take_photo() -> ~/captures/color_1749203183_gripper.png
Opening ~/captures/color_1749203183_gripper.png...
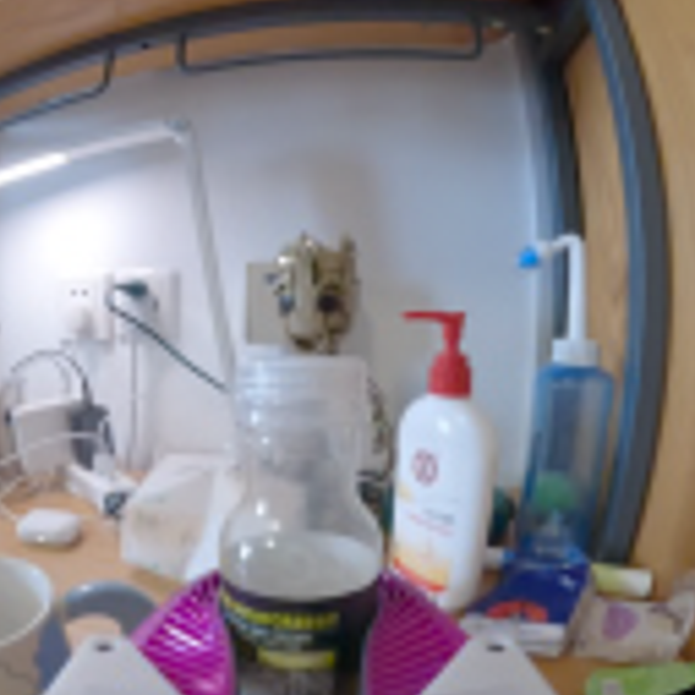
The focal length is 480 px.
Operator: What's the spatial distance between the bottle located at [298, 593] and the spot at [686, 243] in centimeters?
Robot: Straight line: 33.5 centimetres.
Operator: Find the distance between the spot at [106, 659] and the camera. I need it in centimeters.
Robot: Estimated at 7.6 centimetres.
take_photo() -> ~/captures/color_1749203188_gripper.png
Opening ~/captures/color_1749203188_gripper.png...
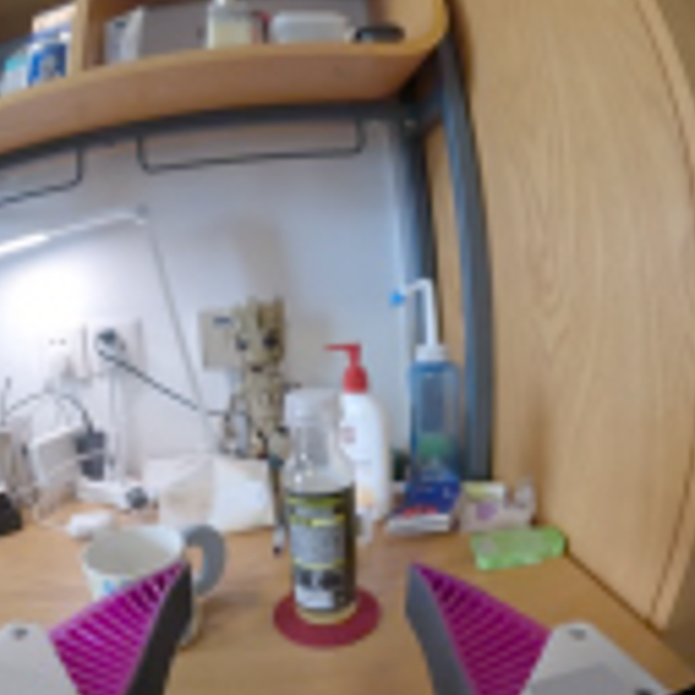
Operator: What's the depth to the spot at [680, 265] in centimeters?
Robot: That's 26.3 centimetres.
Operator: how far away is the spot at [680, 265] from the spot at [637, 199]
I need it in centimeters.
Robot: Looks like 6.4 centimetres.
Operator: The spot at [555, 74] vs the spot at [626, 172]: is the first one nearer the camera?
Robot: no
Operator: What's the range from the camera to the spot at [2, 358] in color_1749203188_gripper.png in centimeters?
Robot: About 64.5 centimetres.
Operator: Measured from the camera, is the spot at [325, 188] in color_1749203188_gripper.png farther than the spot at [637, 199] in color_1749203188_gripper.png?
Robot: yes
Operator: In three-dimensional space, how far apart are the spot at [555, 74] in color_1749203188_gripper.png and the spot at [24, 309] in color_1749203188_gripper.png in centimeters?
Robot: Just about 79.5 centimetres.
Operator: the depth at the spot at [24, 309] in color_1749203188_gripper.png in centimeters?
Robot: Its depth is about 64.6 centimetres.
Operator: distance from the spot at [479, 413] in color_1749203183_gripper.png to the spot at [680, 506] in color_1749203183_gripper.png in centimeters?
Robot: Roughly 17.5 centimetres in a straight line.
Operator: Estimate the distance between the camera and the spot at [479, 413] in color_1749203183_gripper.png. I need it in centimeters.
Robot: Estimated at 28.6 centimetres.
